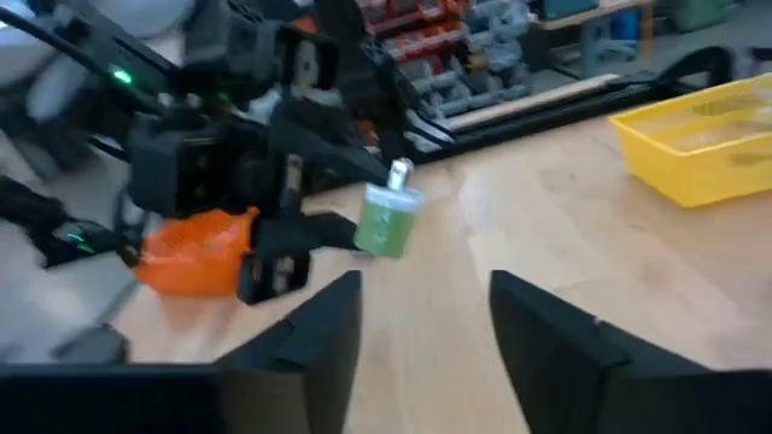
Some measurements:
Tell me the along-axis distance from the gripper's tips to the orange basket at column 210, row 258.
26.6 centimetres
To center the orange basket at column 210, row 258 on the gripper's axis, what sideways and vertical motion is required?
left by 19.7 centimetres and down by 12.6 centimetres
